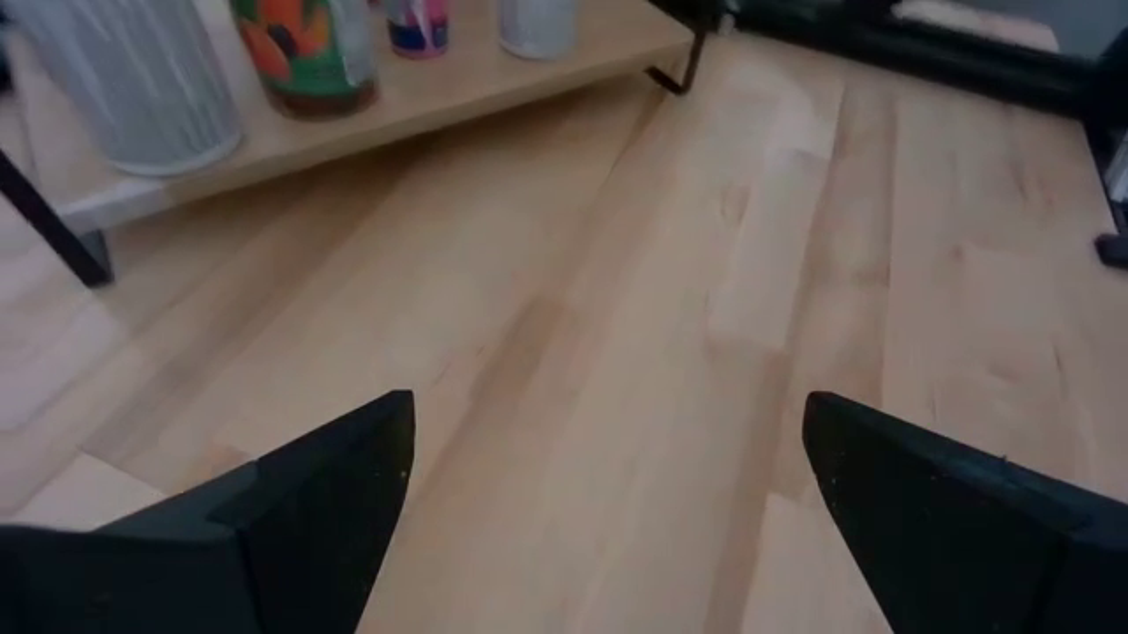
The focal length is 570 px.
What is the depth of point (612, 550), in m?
0.234
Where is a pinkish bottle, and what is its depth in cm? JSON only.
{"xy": [416, 29], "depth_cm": 34.6}
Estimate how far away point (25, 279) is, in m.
0.285
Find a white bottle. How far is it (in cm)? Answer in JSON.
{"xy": [541, 32], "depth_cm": 36.1}
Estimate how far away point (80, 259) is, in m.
0.275
